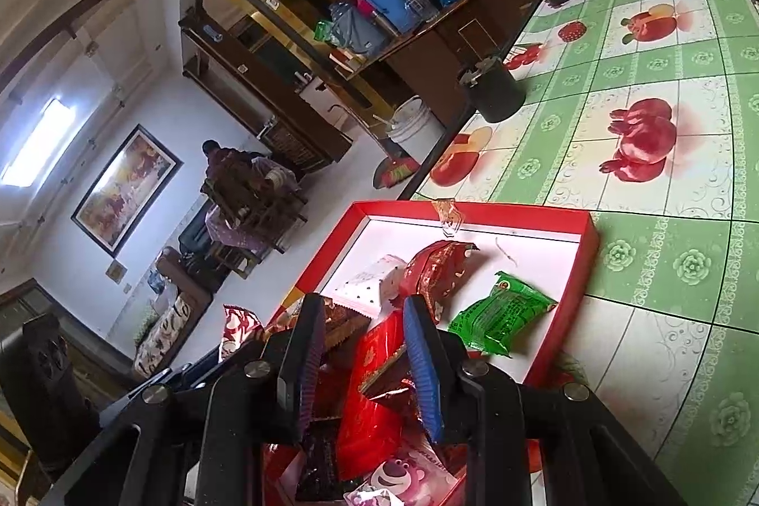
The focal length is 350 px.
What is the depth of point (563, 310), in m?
0.140
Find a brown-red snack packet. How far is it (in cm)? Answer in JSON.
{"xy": [433, 272], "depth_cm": 21.6}
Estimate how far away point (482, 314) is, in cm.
17.4
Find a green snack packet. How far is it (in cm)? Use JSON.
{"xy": [489, 325], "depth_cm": 16.7}
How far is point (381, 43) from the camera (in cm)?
164.6
